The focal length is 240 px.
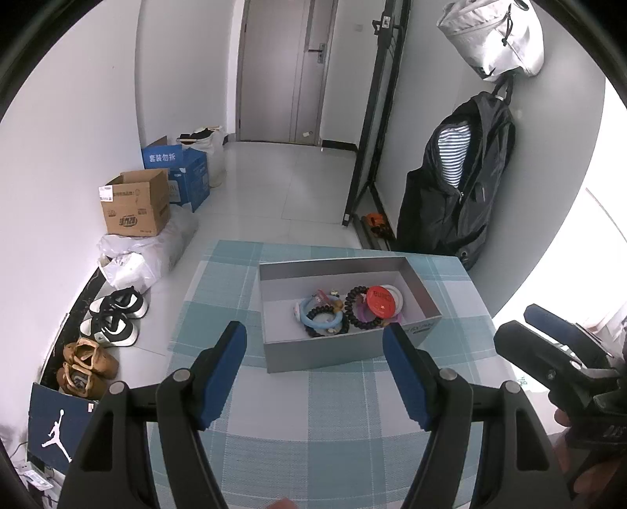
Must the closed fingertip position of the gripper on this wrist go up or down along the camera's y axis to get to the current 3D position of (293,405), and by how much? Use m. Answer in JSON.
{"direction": "down", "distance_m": 0.096}

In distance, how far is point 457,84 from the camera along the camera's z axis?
1.669ft

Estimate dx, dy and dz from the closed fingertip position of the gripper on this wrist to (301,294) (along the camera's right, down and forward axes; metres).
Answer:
(-0.014, -0.002, 0.159)

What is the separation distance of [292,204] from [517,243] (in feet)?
3.67

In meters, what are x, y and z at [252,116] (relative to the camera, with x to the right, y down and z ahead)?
(-0.607, -1.495, 2.002)

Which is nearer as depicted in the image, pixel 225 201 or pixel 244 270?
pixel 244 270

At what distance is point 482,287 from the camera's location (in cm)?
46.1

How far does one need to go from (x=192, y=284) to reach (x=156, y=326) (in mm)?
543

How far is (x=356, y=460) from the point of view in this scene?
0.16 m

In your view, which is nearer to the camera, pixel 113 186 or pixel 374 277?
pixel 374 277

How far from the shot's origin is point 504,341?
0.280 feet

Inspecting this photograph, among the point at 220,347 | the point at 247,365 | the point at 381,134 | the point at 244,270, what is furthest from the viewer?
the point at 381,134

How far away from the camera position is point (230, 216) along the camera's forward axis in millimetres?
1145

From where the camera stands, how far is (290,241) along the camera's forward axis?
1050 millimetres

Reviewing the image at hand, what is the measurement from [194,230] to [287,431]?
3.389ft

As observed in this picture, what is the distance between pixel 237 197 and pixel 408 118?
100.9 centimetres

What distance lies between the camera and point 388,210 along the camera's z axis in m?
1.23

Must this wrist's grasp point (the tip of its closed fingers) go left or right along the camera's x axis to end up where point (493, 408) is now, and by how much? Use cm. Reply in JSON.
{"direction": "right", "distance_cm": 6.0}

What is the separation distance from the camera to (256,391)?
0.21 metres

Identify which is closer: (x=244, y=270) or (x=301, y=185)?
(x=244, y=270)

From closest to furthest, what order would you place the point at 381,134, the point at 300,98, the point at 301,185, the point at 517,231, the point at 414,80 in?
the point at 517,231, the point at 414,80, the point at 381,134, the point at 301,185, the point at 300,98

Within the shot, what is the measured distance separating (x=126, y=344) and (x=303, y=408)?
696 millimetres

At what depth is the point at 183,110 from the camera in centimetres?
117.2

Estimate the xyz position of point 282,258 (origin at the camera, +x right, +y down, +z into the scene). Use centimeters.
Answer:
(-4.5, -1.3, 35.2)

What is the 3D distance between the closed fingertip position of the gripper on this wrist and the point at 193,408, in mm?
81

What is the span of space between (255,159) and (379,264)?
182.5 centimetres

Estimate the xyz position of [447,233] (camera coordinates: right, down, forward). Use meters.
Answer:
(0.290, -0.072, 0.461)
